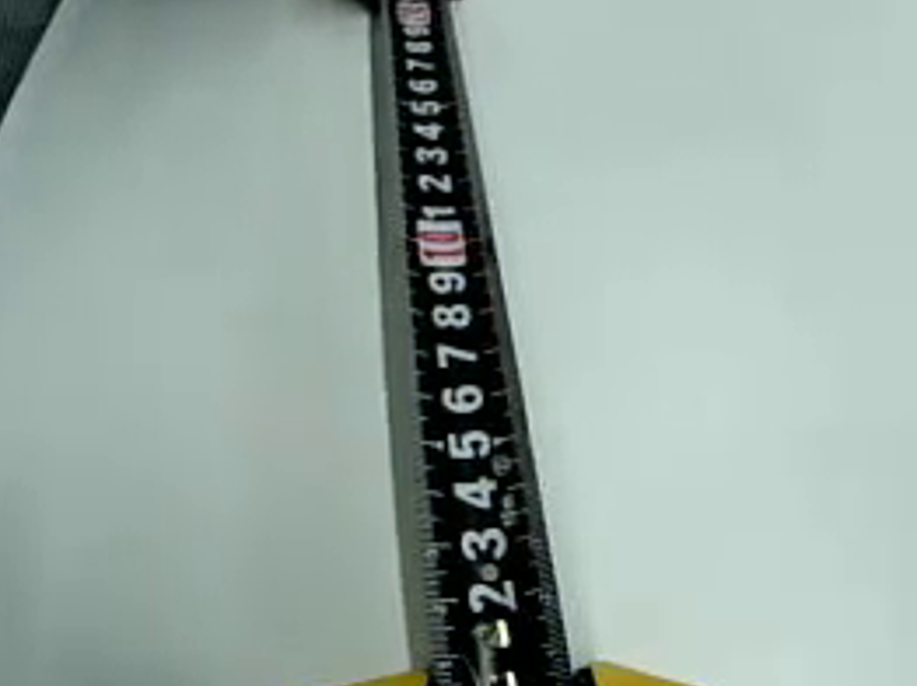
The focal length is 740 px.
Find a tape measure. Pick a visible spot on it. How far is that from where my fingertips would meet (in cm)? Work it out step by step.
Where the fingertips would meet: at (532, 641), depth ≈ 12.5 cm
Tape measure: at (495, 649), depth ≈ 11.8 cm
Ahead = object depth - fingertip depth = 11.8 - 12.5 = -0.7 cm
Right of the fingertips ≈ -0.7 cm
Down from the fingertips ≈ -0.2 cm
Total distance = √(ahead² + right² + down²) = √((-0.7)² + (-0.7)² + (-0.2)²) = 1.0 cm
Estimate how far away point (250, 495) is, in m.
0.141
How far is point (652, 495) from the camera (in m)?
0.141
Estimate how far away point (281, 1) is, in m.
0.234
